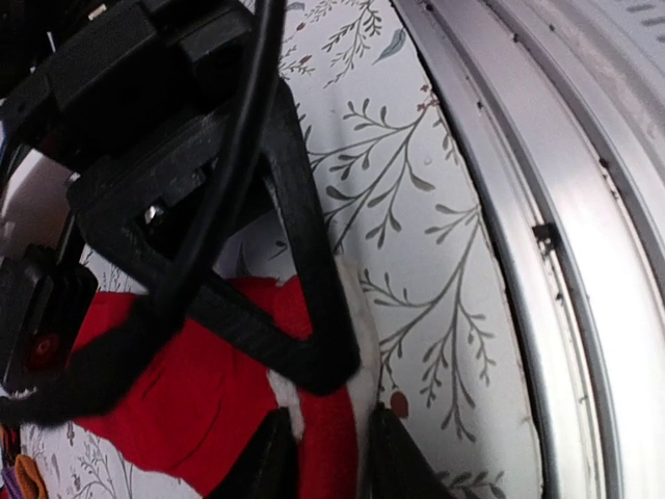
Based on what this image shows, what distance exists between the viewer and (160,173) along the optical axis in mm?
77

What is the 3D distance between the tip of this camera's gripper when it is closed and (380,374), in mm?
21

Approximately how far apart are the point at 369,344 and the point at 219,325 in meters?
0.044

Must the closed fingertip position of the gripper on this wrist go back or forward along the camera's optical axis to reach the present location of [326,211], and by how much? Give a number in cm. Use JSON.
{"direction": "forward", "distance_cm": 4.2}

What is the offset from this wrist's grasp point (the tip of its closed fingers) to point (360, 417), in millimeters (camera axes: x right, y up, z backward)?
(8, 5, 5)

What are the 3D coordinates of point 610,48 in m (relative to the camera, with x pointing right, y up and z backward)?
(0.111, 0.078, -0.094)

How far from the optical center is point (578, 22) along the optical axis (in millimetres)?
105

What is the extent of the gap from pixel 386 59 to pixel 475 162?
0.250ft

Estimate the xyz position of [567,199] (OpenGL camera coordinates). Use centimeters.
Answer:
(7.3, 1.4, -9.1)

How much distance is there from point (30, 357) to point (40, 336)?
11 mm

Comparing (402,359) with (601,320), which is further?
(402,359)

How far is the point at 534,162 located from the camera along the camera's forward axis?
0.101m

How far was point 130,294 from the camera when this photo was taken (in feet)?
0.604

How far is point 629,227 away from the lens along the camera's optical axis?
0.078 metres

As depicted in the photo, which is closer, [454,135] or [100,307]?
[454,135]

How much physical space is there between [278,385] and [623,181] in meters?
0.124

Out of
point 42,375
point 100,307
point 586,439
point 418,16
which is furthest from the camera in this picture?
point 100,307

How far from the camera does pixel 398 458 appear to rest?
0.215 ft

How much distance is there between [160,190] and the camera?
78 millimetres

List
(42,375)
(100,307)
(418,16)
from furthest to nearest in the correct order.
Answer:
(100,307) > (418,16) > (42,375)

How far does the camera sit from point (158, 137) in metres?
0.078

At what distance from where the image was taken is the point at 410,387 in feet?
0.317

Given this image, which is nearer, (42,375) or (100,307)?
(42,375)

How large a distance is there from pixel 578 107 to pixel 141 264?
145mm

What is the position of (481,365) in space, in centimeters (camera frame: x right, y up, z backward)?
(4.2, -3.4, -8.9)

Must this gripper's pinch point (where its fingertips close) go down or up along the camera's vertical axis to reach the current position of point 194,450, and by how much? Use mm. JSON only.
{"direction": "down", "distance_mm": 24}
